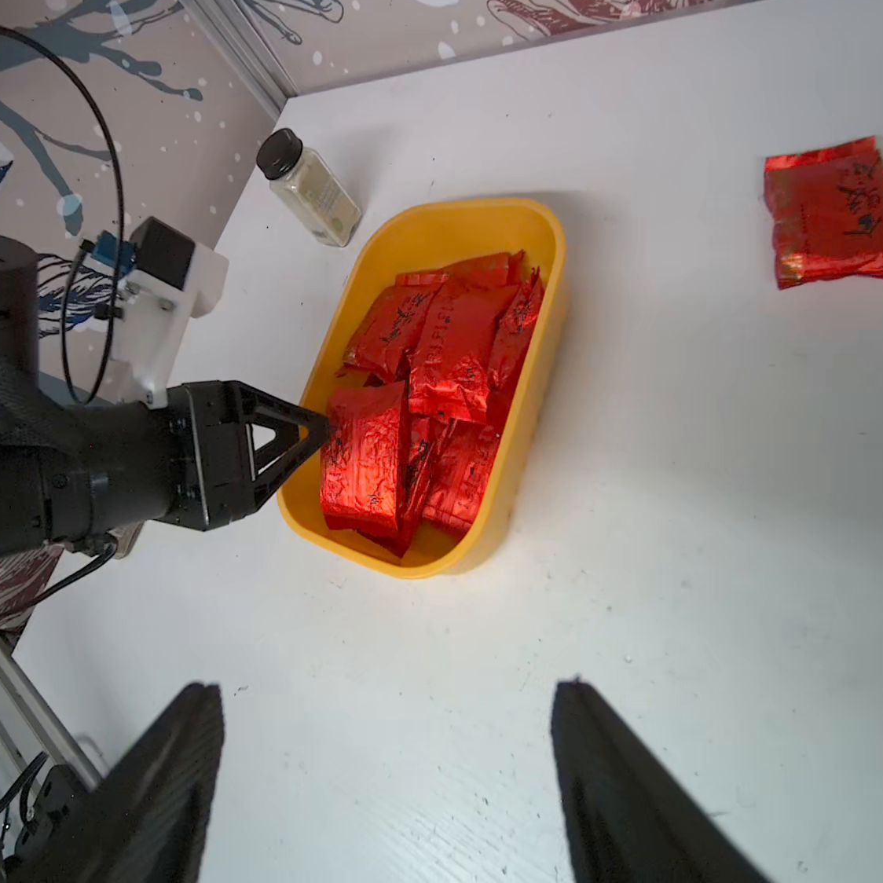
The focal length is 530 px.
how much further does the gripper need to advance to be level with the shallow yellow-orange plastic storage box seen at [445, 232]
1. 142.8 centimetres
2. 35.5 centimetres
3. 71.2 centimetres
2
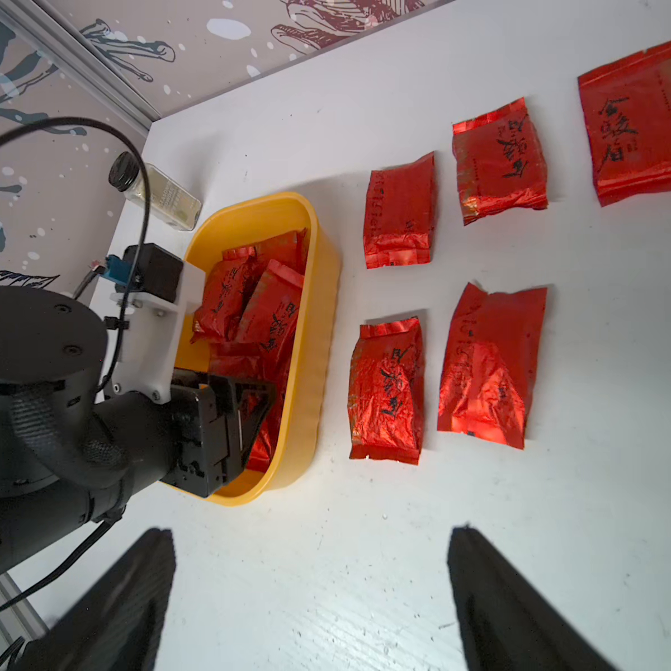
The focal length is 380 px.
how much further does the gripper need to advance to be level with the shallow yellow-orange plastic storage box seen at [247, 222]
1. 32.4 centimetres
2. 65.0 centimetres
1
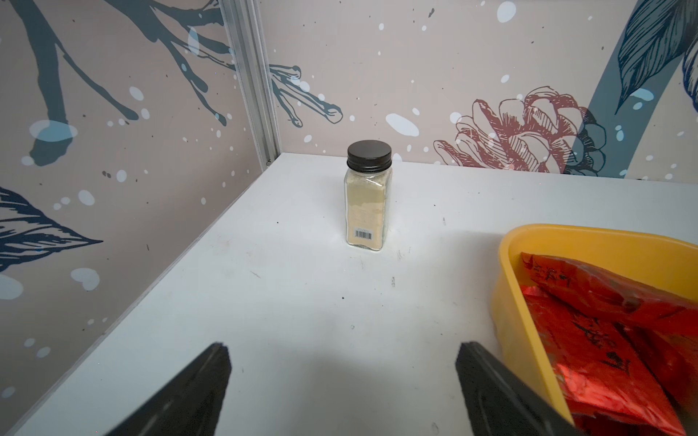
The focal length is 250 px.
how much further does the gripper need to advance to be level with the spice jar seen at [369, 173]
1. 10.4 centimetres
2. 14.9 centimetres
2
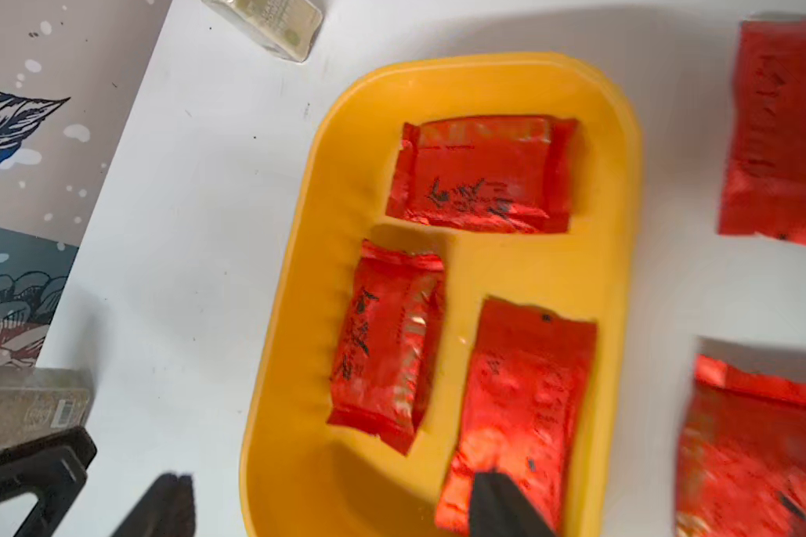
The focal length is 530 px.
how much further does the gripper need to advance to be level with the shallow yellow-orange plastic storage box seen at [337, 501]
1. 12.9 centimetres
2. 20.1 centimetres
1
